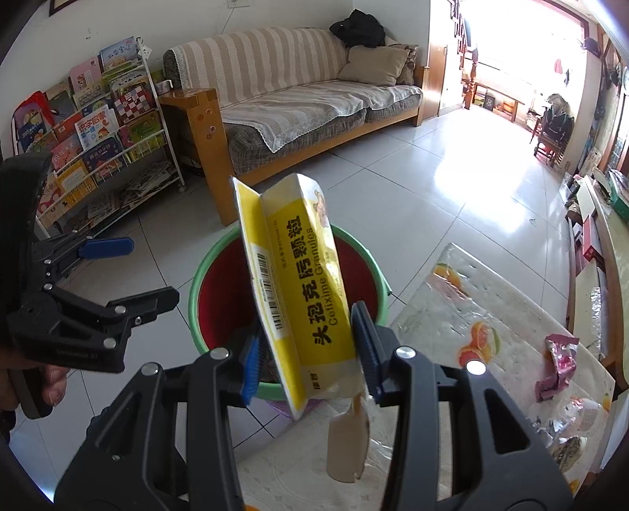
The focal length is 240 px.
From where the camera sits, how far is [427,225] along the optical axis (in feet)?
3.319

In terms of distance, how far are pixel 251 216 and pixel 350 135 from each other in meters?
1.340

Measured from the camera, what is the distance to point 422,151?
1511mm

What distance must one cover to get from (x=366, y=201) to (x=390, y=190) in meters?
0.177

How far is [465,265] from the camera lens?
318 mm

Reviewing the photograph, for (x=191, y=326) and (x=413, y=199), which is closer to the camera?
(x=191, y=326)

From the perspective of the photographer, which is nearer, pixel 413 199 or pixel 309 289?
pixel 309 289

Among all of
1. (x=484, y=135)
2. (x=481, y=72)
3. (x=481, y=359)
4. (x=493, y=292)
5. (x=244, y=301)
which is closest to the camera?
(x=481, y=359)

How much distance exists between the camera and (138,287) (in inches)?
32.32

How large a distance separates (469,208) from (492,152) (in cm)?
116.4

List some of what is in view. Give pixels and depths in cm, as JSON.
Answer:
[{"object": "counter", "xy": [491, 354], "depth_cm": 22.3}]

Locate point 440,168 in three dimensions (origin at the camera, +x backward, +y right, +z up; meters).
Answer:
(-1.359, 0.832, 0.505)

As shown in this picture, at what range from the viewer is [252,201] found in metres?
0.113

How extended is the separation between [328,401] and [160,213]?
1.305m

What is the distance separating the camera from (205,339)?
24.6 centimetres

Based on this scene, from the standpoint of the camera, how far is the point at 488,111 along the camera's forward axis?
2.878 m

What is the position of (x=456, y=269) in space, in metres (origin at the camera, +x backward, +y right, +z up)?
(-0.315, 0.214, -0.034)

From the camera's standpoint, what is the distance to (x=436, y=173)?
1319 mm
